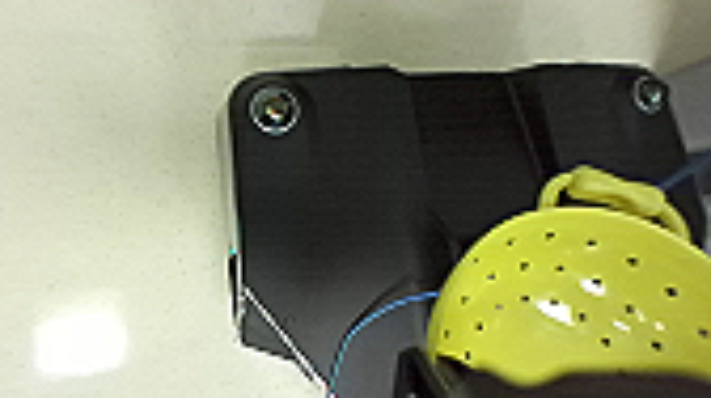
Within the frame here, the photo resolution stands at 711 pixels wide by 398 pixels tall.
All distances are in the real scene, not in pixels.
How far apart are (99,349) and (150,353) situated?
0.080 m

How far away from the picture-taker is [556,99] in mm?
541

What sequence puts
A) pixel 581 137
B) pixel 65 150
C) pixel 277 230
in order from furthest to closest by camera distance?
pixel 65 150, pixel 581 137, pixel 277 230

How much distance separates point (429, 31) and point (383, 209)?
55.4cm

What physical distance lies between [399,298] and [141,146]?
1.779ft

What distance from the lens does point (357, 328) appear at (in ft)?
1.348

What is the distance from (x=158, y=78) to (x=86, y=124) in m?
0.147

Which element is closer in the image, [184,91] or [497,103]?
[497,103]

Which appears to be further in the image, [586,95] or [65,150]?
[65,150]

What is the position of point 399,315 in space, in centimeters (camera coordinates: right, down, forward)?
(4.9, 12.8, 42.2)

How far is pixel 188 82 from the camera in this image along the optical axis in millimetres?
710

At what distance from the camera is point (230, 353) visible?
0.671 m

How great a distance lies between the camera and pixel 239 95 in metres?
0.440

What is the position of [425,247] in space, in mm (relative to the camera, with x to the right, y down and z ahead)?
(80, 56, 442)

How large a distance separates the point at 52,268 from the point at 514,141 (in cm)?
76.5

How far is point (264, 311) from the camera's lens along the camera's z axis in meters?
0.407

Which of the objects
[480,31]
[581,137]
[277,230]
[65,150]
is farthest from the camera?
[480,31]

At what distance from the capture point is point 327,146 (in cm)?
45.7

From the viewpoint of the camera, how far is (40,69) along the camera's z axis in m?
0.668

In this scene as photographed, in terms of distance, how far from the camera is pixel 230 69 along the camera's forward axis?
0.728 m

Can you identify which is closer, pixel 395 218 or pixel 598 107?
pixel 395 218

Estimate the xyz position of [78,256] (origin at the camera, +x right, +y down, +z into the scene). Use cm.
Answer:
(-46.9, 9.7, 64.9)

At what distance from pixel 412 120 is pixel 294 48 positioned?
1.291ft
